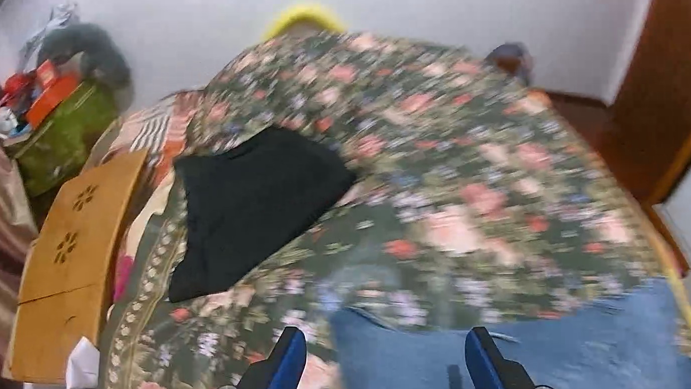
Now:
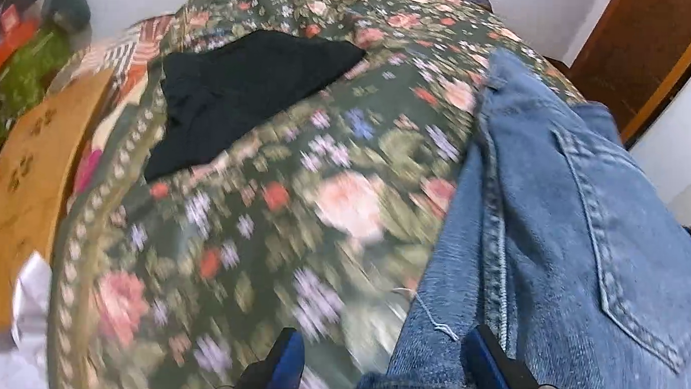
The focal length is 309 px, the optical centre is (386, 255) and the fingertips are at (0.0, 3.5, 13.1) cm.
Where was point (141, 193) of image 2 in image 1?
[166, 315]
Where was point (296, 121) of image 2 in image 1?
[278, 277]
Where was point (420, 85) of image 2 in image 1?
[395, 234]
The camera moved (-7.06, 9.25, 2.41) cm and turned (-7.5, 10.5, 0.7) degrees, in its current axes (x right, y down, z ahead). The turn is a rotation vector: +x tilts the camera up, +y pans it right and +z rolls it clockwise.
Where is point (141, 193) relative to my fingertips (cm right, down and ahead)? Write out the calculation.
Same point in image 1: (166, 315)
Lens distortion: too large to triangulate
Depth by eye ~ 21.0 cm
Right of the camera ~ -22.1 cm
Down from the camera ~ -5.6 cm
Offset = (right, down, depth) - fingertips = (-22.1, -5.6, 21.0) - (0.0, 3.5, 13.1) = (-22.1, -9.1, 7.9) cm
Between the fingers? no
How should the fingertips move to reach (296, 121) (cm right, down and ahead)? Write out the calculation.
Same point in image 1: (278, 277)
Lens distortion: too large to triangulate
Depth by eye ~ 21.5 cm
Right of the camera ~ -6.9 cm
Down from the camera ~ -10.3 cm
Offset = (right, down, depth) - fingertips = (-6.9, -10.3, 21.5) - (0.0, 3.5, 13.1) = (-6.9, -13.8, 8.4) cm
Between the fingers? no
